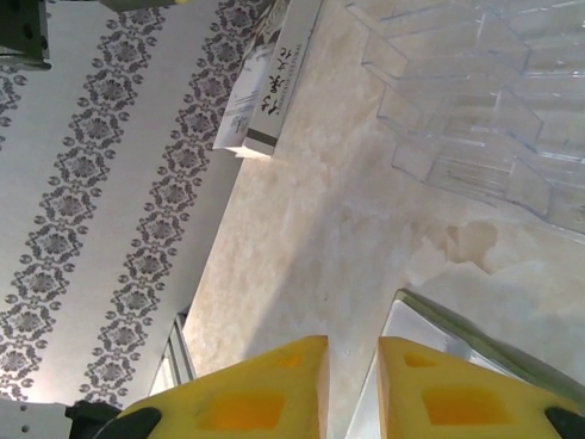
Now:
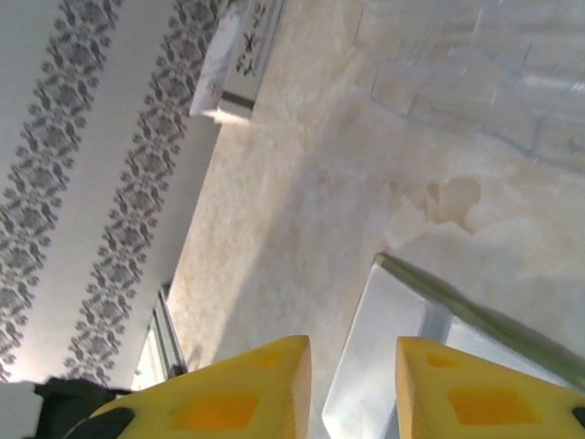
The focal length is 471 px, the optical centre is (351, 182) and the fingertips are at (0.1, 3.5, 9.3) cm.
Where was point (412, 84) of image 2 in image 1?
[431, 153]
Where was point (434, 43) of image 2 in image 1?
[452, 118]
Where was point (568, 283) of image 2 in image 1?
[578, 322]
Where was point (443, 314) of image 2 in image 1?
[463, 347]
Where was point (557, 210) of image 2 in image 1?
[568, 255]
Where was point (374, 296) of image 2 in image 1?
[396, 329]
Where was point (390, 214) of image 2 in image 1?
[411, 252]
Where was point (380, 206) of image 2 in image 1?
[402, 245]
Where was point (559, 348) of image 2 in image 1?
[569, 381]
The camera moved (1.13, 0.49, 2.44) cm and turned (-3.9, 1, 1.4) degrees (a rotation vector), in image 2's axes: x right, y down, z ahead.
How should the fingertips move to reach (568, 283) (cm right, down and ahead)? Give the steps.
Match in image 1: (578, 322)
Lens distortion: small
With the camera's turn undone = (578, 322) rotated by (3.9, -1, -1.4) degrees = (567, 281)
Shift in y = 281 − 283 = -2 px, too small to triangulate
Estimated depth ≈ 17.5 cm
Right of the camera = (x − centre x) × depth / focal length = (568 − 351) × 17.5 / 471 = 8.1 cm
Down from the camera = (y − centre y) × depth / focal length = (283 − 182) × 17.5 / 471 = 3.8 cm
From the fingertips = (right, down, depth) − fingertips = (8.1, 3.8, 17.5) − (0.1, 3.5, 9.3) = (8.0, 0.3, 8.2) cm
Between the fingers? no
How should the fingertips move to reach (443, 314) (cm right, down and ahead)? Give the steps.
Match in image 1: (463, 347)
Lens distortion: small
With the camera's turn undone = (463, 347) rotated by (3.9, -1, -1.4) degrees = (456, 309)
Shift in x = 456 − 443 = 13 px
Pixels from centre = 456 − 351 = 105 px
Depth = (focal length × move right − pixels from centre × move ahead) / shift = (471 × 1.13 − 105 × 2.44) / 13 = (532.23 − 256.2) / 13 = 276.03 / 13 = 21.2 cm
Right of the camera = (x − centre x) × depth / focal length = (443 − 351) × 21.2 / 471 = 4.1 cm
Down from the camera = (y − centre y) × depth / focal length = (314 − 182) × 21.2 / 471 = 5.9 cm
From the fingertips = (right, down, depth) − fingertips = (4.1, 5.9, 21.2) − (0.1, 3.5, 9.3) = (4.0, 2.4, 11.9) cm
Between the fingers? no
